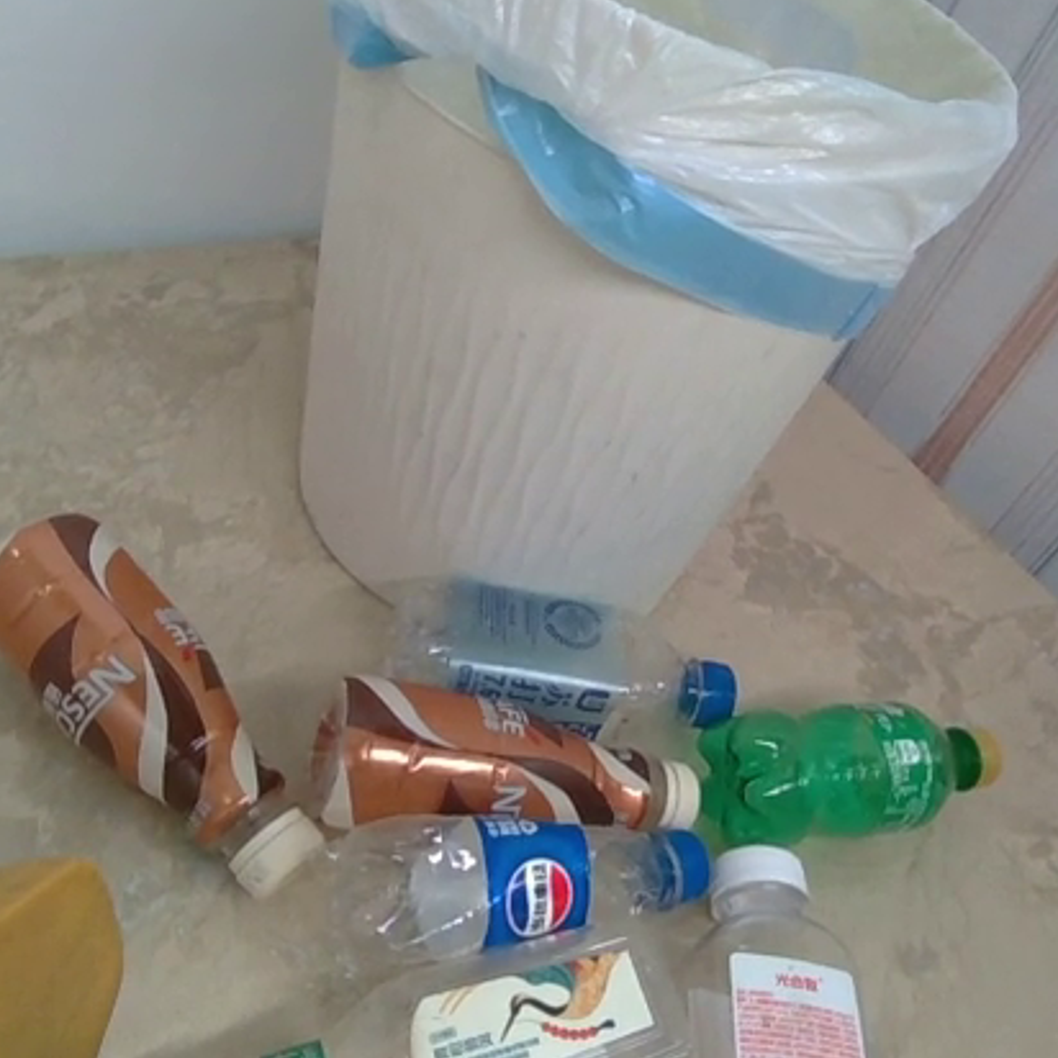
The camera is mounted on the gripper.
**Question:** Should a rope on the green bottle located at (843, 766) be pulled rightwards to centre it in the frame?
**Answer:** no

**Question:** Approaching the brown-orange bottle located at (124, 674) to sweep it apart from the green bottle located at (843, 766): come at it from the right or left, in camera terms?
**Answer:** right

